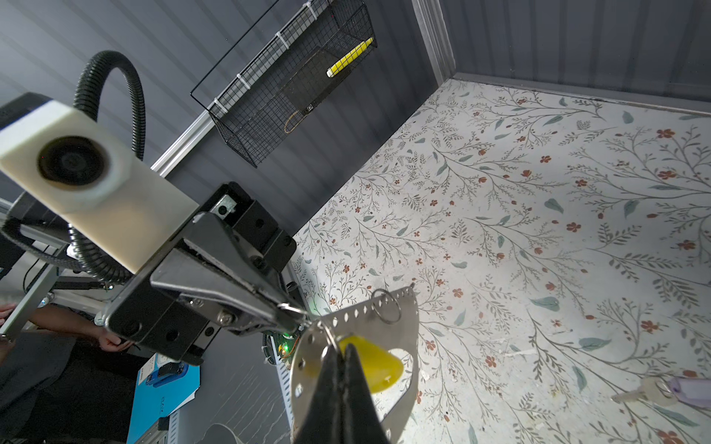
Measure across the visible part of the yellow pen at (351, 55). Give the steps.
Physical size ≈ 12.1 cm
Edges: (327, 75), (373, 38)
Size in the image = √((373 − 327)² + (75 − 38)²) = 59 px
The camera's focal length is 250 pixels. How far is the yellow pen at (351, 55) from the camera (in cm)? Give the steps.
Depth = focal length × physical size / size in the image = 250 × 12.1 / 59 = 51.3 cm
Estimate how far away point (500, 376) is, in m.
0.350
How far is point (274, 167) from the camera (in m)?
0.732
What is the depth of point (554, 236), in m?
0.399
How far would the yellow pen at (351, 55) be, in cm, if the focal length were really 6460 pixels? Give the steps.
Depth = focal length × physical size / size in the image = 6460 × 12.1 / 59 = 1324.8 cm
